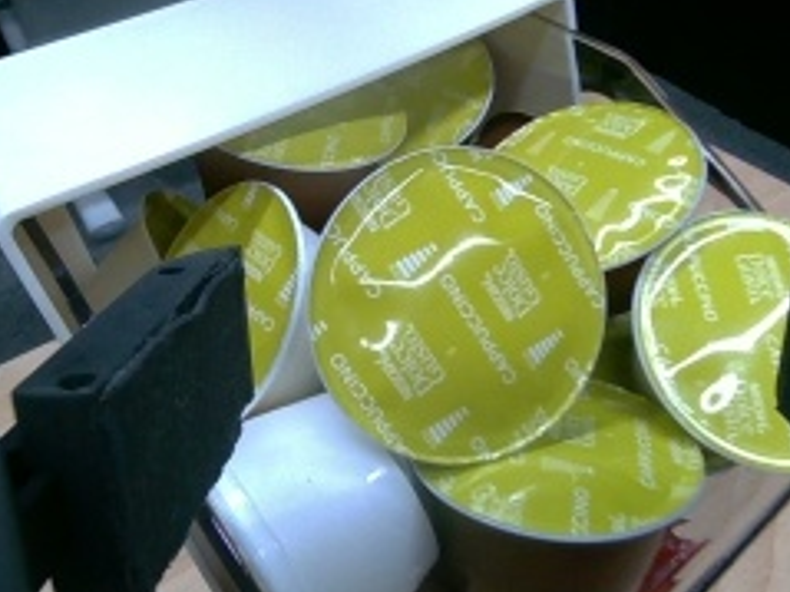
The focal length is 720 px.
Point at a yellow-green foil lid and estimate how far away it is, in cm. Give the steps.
Location: (712, 305)
Opposite edges: (721, 454), (736, 213)
Size in the image = sqrt((736 - 721)^2 + (454 - 213)^2) = 241 px
Physical size: about 4.9 cm
Depth = focal length * physical size / size in the image = 720 * 4.9 / 241 = 14.6 cm
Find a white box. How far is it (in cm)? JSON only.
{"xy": [67, 117], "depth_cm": 14.0}
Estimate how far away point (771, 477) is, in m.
0.13
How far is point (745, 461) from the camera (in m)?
0.13
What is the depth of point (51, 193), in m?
0.12
